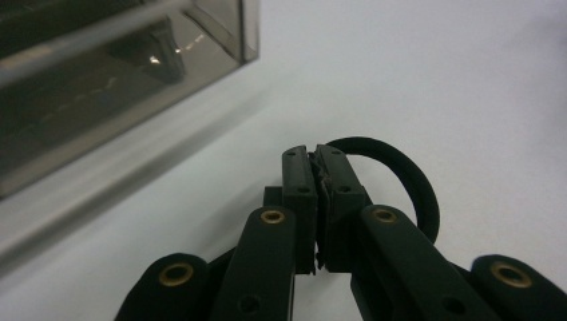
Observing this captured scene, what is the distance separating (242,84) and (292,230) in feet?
0.442

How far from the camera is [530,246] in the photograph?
139 mm

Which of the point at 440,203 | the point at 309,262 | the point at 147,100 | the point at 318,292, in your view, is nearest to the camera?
the point at 309,262

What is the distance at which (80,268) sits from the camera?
0.124 meters

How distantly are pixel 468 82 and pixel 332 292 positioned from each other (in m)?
0.166

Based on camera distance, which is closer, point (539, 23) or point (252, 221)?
point (252, 221)

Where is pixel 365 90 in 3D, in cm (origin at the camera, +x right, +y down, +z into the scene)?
(5.3, -4.5, 18.6)

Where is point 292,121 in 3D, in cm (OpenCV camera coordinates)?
(0.5, -2.3, 17.0)

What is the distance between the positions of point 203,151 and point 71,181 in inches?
2.61

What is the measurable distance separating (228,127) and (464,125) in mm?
142

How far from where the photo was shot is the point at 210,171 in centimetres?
15.1

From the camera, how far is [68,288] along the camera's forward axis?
120 millimetres

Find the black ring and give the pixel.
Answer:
[403,181]

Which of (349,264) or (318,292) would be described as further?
(318,292)

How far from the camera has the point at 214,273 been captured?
0.063m

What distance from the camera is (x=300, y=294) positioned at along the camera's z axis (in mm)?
123

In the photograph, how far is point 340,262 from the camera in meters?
0.082

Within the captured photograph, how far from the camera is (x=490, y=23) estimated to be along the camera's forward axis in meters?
0.230
